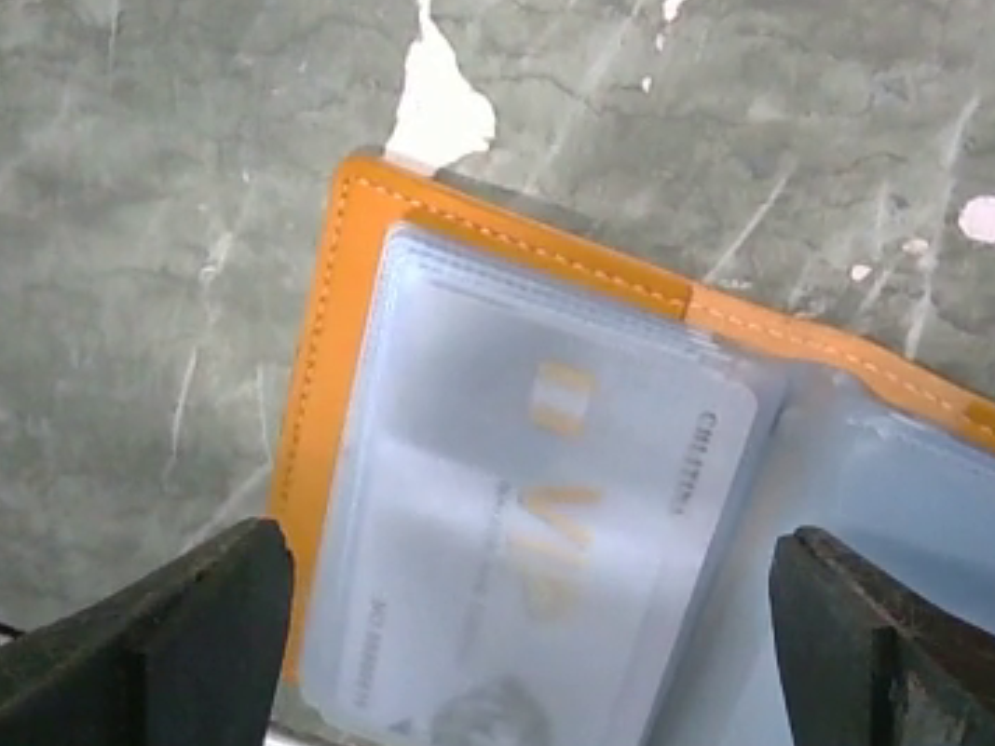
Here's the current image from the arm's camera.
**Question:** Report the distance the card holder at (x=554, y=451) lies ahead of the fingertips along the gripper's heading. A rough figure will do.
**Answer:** Around 0.02 meters to go.

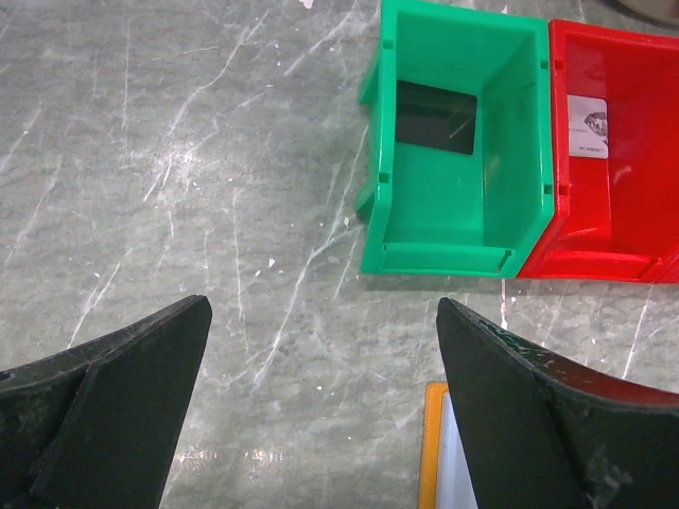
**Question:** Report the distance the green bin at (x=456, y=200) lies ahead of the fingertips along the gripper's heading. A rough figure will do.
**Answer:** Around 0.18 meters to go.

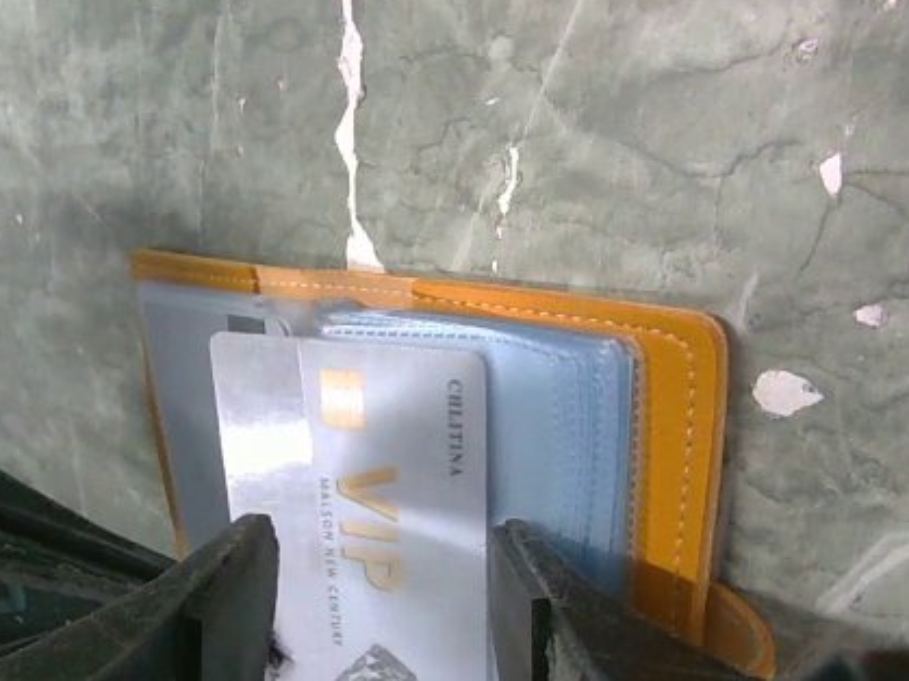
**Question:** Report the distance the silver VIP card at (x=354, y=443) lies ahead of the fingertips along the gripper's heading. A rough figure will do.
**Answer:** Around 0.02 meters to go.

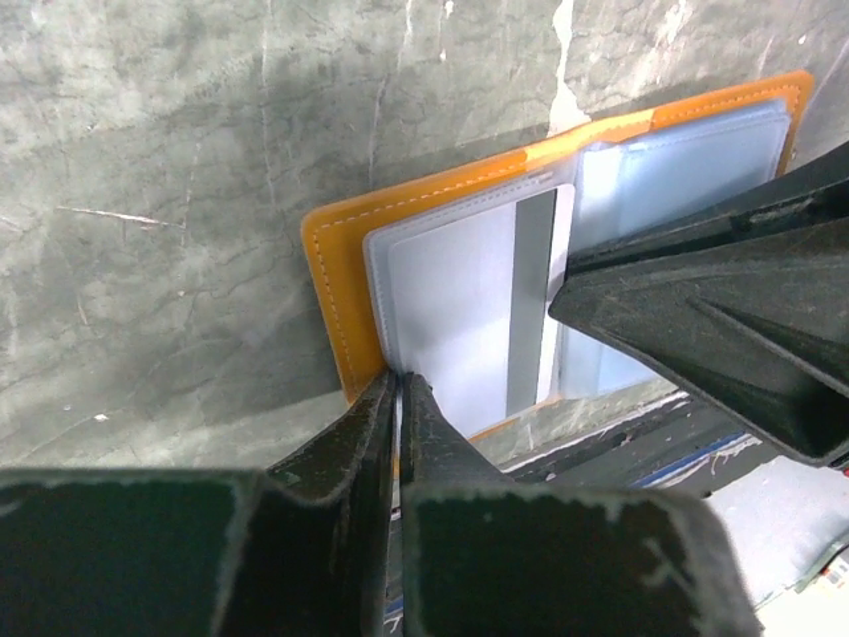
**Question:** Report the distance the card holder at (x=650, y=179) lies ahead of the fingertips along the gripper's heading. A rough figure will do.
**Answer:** Around 0.04 meters to go.

